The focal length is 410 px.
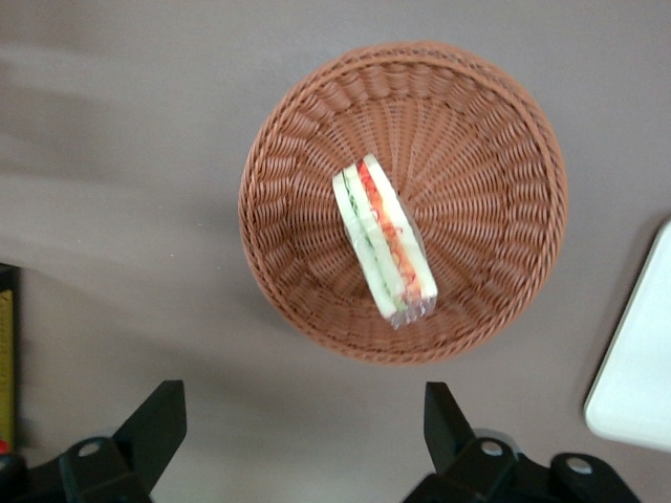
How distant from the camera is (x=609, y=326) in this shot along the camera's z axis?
0.442 m

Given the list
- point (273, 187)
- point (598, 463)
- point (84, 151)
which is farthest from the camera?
point (84, 151)

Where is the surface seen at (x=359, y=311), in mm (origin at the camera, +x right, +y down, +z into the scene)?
(22, 58, 433)

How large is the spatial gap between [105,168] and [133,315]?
16.7cm

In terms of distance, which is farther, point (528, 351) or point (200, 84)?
point (528, 351)

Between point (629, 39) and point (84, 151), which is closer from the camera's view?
point (629, 39)

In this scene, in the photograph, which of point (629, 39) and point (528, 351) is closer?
point (629, 39)

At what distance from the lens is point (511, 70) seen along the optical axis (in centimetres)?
38.1

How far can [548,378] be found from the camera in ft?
1.514

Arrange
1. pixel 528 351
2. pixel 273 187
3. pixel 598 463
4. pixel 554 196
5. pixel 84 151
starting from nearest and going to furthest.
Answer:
1. pixel 598 463
2. pixel 554 196
3. pixel 273 187
4. pixel 84 151
5. pixel 528 351

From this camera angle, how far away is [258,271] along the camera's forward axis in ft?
1.280

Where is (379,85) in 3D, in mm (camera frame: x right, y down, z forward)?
(36, -154, 364)

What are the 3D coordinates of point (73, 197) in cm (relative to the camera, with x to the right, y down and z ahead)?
(-28.4, -6.4, 43.3)

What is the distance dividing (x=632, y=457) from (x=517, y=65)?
18.39 inches

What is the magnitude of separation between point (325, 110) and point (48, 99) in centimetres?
28.4

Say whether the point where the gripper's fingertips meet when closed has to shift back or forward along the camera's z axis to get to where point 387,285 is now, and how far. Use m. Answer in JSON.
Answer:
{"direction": "forward", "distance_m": 0.155}

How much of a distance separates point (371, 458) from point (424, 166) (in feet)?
1.169

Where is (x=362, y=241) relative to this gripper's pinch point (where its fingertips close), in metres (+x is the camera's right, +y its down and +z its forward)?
(0.032, -0.065, 0.180)

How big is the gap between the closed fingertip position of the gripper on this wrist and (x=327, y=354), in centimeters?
31.0

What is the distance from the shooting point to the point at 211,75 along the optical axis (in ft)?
1.295

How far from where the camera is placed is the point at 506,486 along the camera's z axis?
93 millimetres

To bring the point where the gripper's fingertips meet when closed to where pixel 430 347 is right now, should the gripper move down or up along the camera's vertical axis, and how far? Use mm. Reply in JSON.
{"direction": "down", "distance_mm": 38}

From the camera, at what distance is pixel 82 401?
19.68 inches

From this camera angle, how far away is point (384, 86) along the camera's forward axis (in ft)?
1.197

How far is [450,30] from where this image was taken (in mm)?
375

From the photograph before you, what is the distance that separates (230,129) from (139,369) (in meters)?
0.303

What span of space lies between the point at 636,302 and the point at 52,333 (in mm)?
656
